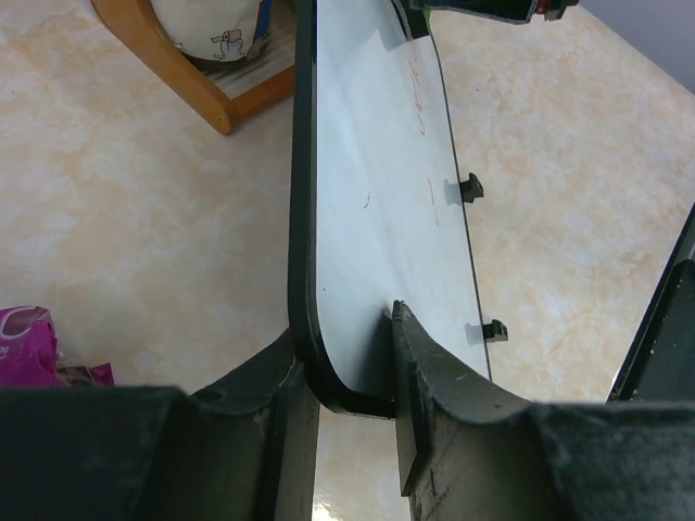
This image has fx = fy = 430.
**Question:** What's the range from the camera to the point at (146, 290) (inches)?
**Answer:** 12.8

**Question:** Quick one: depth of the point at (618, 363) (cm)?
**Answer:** 41.5

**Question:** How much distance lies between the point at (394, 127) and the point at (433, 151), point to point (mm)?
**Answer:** 120

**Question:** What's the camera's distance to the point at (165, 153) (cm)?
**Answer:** 37.4

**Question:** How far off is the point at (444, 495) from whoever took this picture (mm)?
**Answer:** 66

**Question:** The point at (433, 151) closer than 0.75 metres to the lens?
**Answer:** yep

